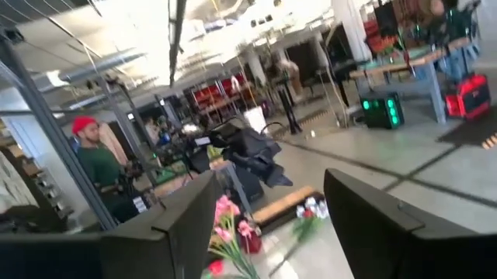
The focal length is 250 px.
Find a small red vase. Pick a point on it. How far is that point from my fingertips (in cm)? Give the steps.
Where the fingertips would meet: at (272, 180), depth: about 10.9 cm
Small red vase: at (251, 242), depth: about 92.4 cm
Forward = object depth - fingertip depth = 92.4 - 10.9 = 81.5 cm
Right of the fingertips: about 0.3 cm
Down from the fingertips: about 37.1 cm
Total distance = sqrt(forward^2 + right^2 + down^2) = sqrt(81.5^2 + 0.3^2 + 37.1^2) = 89.5 cm
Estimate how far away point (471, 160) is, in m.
2.111
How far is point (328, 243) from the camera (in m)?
0.795
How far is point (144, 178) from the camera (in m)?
2.363
